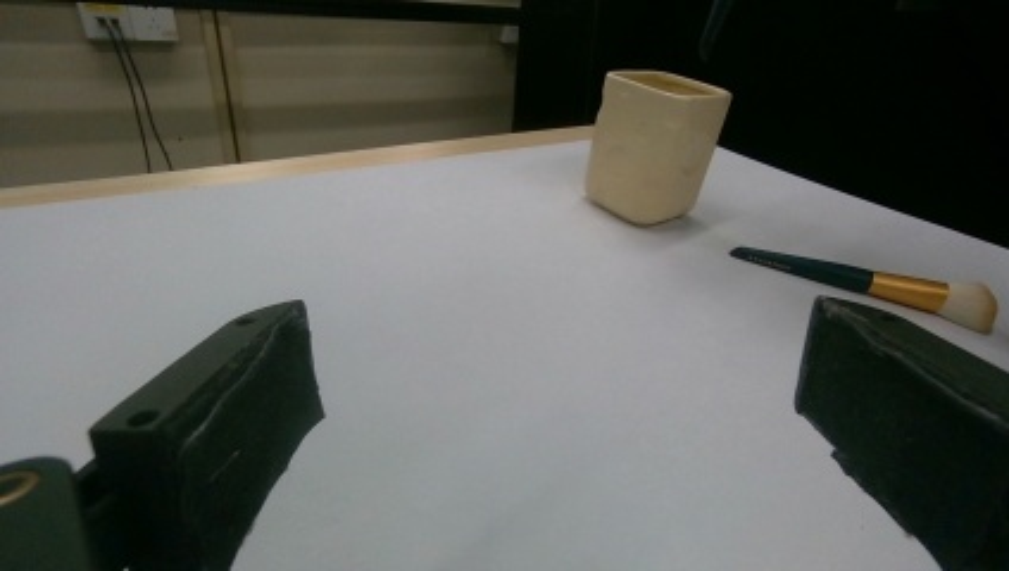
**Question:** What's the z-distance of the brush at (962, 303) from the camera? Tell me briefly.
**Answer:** From the lens, the brush at (962, 303) is about 35.4 centimetres away.

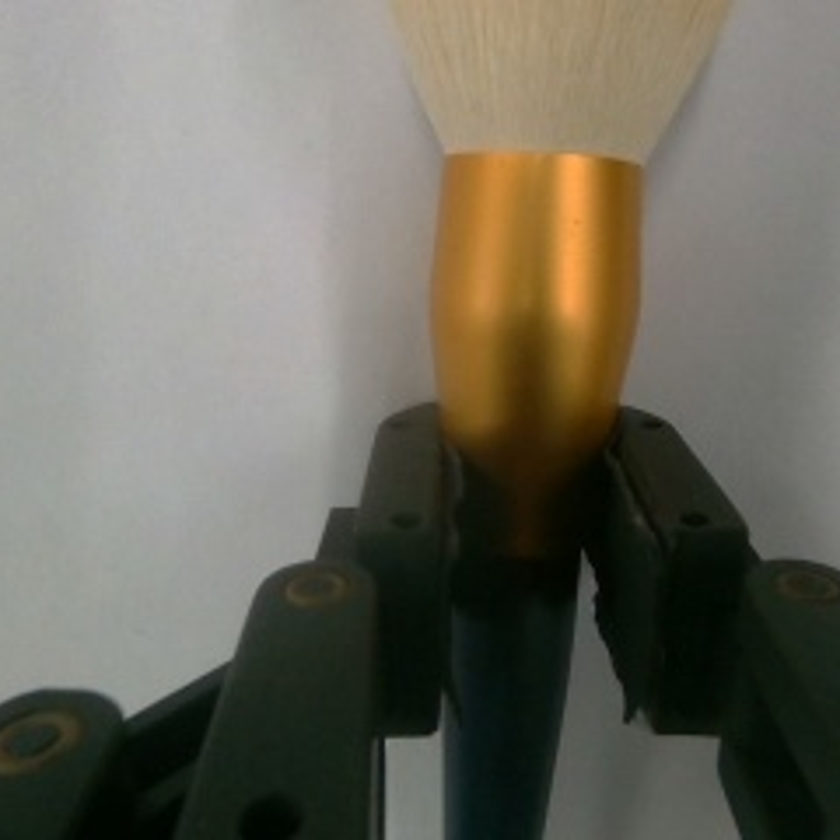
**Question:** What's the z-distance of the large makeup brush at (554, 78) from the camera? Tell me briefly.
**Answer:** From the lens, the large makeup brush at (554, 78) is about 7.4 centimetres away.

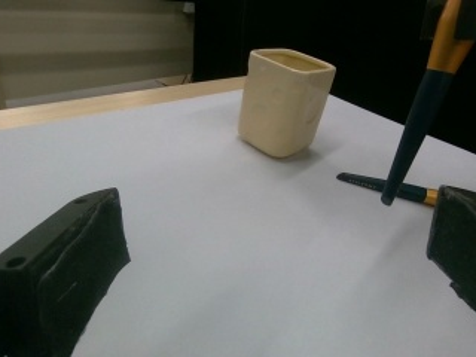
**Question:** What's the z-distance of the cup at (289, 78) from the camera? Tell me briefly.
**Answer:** From the lens, the cup at (289, 78) is about 33.3 centimetres away.

